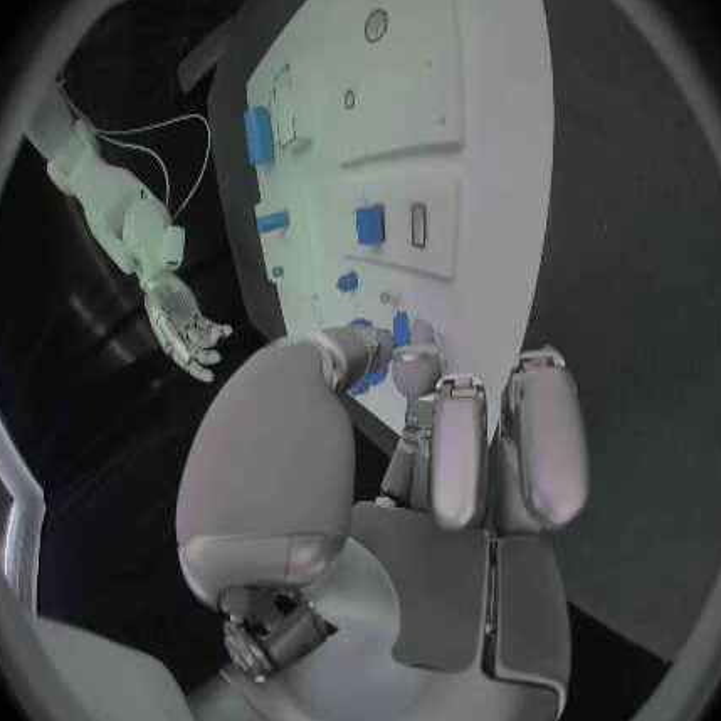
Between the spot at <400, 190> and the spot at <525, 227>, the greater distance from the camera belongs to the spot at <400, 190>.
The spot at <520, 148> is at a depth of 8.1cm.
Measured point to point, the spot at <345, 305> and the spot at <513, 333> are 18.0cm apart.
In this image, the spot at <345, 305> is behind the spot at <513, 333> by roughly 13.4cm.
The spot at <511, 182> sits 9.2cm from the camera.
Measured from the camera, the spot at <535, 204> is 8.7cm away.
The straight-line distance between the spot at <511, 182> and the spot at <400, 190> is 7.4cm.
